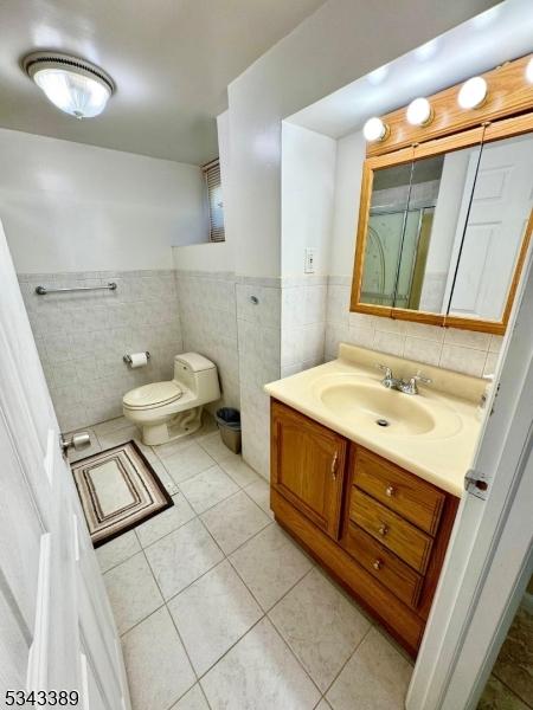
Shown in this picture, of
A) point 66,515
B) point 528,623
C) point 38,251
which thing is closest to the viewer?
point 66,515

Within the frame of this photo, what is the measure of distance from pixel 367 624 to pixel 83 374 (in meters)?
2.45

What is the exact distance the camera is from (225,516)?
1670 mm

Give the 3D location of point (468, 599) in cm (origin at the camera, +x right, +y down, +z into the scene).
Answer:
(48, 59, 70)

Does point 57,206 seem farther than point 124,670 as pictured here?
Yes

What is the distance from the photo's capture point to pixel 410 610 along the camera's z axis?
0.99 m

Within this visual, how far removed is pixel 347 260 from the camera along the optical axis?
59.4 inches

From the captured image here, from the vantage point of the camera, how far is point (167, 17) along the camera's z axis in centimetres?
101

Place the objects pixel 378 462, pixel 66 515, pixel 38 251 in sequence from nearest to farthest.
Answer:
pixel 66 515 → pixel 378 462 → pixel 38 251

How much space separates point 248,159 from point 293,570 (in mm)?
1988

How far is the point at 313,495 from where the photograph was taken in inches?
50.0

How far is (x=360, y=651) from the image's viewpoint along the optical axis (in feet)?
3.59

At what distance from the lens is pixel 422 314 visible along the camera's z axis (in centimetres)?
123

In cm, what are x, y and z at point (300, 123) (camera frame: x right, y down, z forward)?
(15, -100, 126)

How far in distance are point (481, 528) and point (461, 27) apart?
1.27m

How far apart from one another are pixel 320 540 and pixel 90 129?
106 inches

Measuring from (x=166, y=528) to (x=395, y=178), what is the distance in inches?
81.7

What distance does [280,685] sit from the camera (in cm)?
101

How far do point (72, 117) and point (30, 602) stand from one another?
2316 millimetres

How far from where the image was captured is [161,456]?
218 centimetres

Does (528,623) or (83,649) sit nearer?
(83,649)

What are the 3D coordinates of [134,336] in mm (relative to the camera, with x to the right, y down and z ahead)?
(-1166, -162, 2568)
